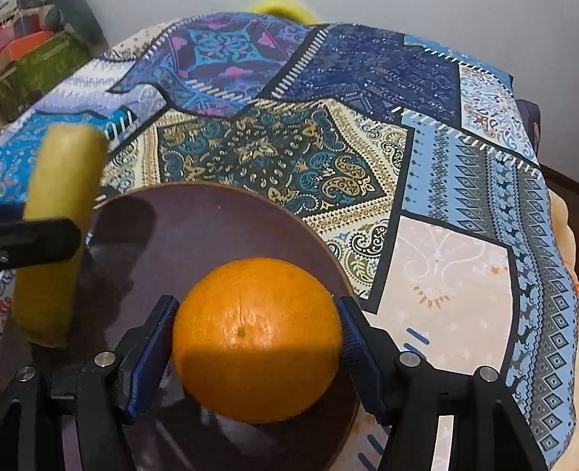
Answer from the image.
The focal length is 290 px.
Q1. Depth ordering question: the spot at pixel 72,342 in front of the spot at pixel 414,85 relative to the camera?
A1. Yes

Q2. Depth ordering question: the spot at pixel 33,134 in front of the spot at pixel 200,50 relative to the camera?
A2. Yes

Q3. Depth ordering question: the spot at pixel 220,50 in front of the spot at pixel 304,339 relative to the camera?
A3. No

Q4. How far are the spot at pixel 200,50 and the spot at pixel 414,85 from each other in millimetres?
A4. Approx. 263 mm

Q5. The spot at pixel 220,50 is how far from the spot at pixel 304,339 in millimetres?
A5. Approx. 367 mm

Q6. Is the gap between the camera and the spot at pixel 463,99 smaller than 100 mm?
A6. No

Q7. Calculate the distance from the spot at pixel 463,99 to the spot at pixel 33,134. Measure in millimetres.
A7. Approx. 500 mm

